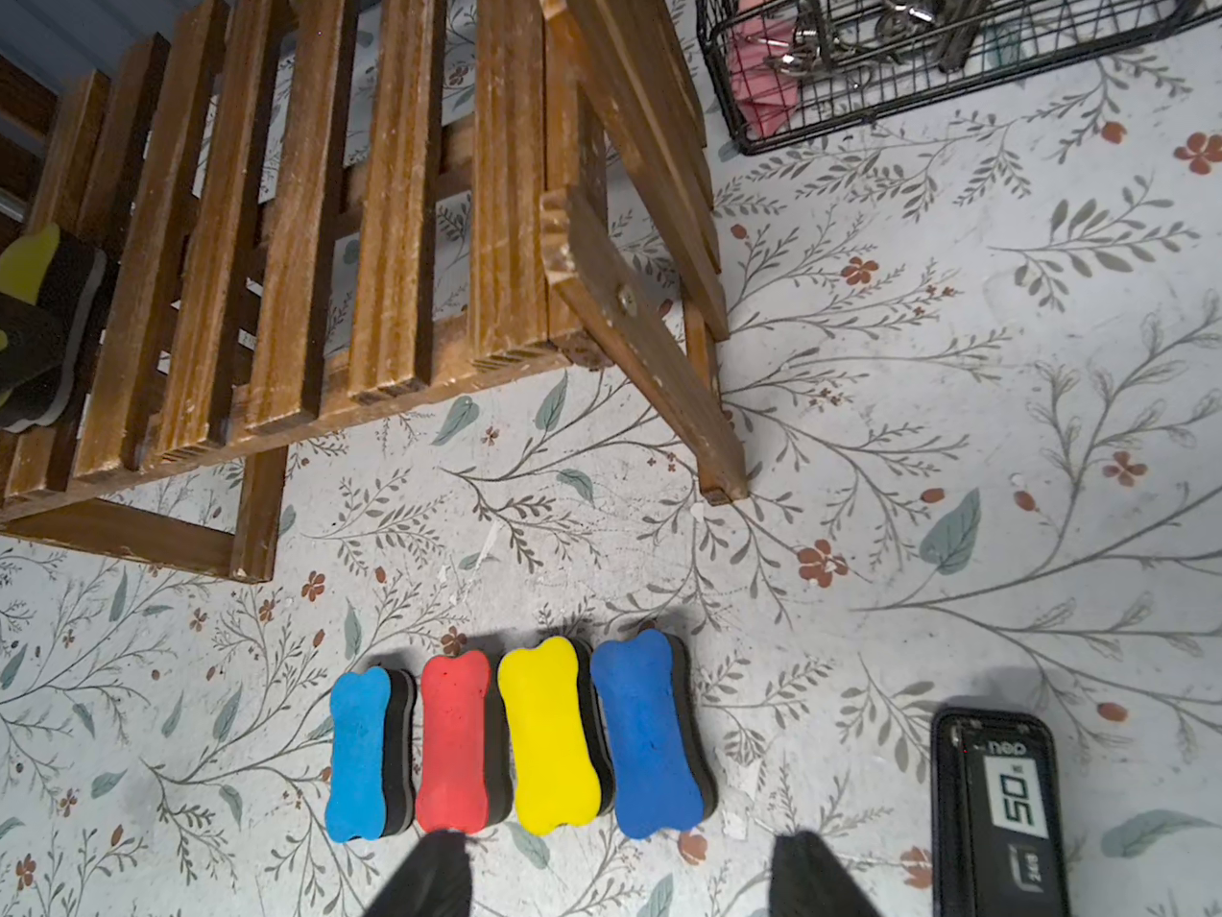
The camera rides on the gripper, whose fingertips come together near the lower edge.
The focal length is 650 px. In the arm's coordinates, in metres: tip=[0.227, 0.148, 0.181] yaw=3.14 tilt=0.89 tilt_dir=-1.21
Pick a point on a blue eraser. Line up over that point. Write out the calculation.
Blue eraser: pixel (637, 668)
Where the gripper would land: (811, 795)
Error right in the image ~ -0.061 m
Error up in the image ~ 0.043 m
Image right, in the arm's axes = (cos(yaw), sin(yaw)) = (cos(3.14), sin(3.14)) = (-1.000, 0.002)
Image up, in the arm's axes = (-sin(yaw), cos(yaw)) = (-0.002, -1.000)
Move = error right * image right + error up * image up = -0.061 * (-1.000, 0.002) + 0.043 * (-0.002, -1.000) = (0.061, -0.043) m
Goal = tip + move = (0.227, 0.148) + (0.061, -0.043) = (0.288, 0.105) m
Distance to move = sqrt(0.061**2 + (-0.043)**2) = 0.075 m
Lined up before moving (within 0.02 m)? 0.075 >= 0.02, so no
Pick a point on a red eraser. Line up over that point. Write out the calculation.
Red eraser: pixel (465, 788)
Where the gripper would land: (811, 795)
Error right in the image ~ -0.142 m
Error up in the image ~ -0.001 m
Image right, in the arm's axes = (cos(yaw), sin(yaw)) = (cos(3.14), sin(3.14)) = (-1.000, 0.002)
Image up, in the arm's axes = (-sin(yaw), cos(yaw)) = (-0.002, -1.000)
Move = error right * image right + error up * image up = -0.142 * (-1.000, 0.002) + (-0.001) * (-0.002, -1.000) = (0.142, 0.001) m
Goal = tip + move = (0.227, 0.148) + (0.142, 0.001) = (0.369, 0.149) m
Distance to move = sqrt(0.142**2 + 0.001**2) = 0.142 m
Lined up before moving (within 0.02 m)? 0.142 >= 0.02, so no
